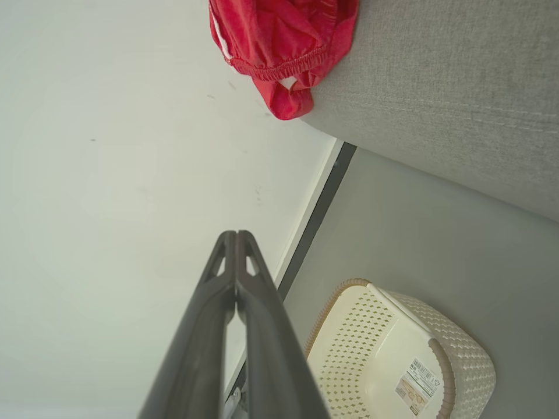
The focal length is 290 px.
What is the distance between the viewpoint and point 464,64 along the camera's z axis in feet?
0.569

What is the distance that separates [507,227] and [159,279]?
2.372ft

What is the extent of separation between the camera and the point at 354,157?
29.04 inches

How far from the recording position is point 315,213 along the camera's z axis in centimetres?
76.0

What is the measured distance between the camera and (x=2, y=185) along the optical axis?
51.1 cm

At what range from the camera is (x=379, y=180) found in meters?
0.657

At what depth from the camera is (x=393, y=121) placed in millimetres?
247

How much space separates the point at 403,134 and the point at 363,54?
0.072 metres

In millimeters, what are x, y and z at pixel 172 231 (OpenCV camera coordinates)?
(-261, 52, 672)

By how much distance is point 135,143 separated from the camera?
22.25 inches

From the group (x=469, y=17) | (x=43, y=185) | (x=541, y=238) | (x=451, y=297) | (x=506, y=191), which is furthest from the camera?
(x=43, y=185)

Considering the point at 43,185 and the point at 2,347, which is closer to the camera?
the point at 43,185

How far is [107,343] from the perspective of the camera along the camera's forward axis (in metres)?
0.764

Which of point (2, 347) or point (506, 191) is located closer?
point (506, 191)

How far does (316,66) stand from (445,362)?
348 mm

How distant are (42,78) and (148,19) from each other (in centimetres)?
21.6

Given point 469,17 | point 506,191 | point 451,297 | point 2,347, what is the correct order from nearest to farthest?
point 469,17, point 506,191, point 451,297, point 2,347

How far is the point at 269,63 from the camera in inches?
9.02

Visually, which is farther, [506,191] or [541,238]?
[541,238]

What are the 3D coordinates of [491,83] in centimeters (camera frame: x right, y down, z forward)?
(11.1, -6.6, 16.2)

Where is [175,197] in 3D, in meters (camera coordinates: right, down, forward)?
(-0.238, -0.029, 0.640)

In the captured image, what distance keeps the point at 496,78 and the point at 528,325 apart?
1.207 feet

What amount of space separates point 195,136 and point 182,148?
0.037m
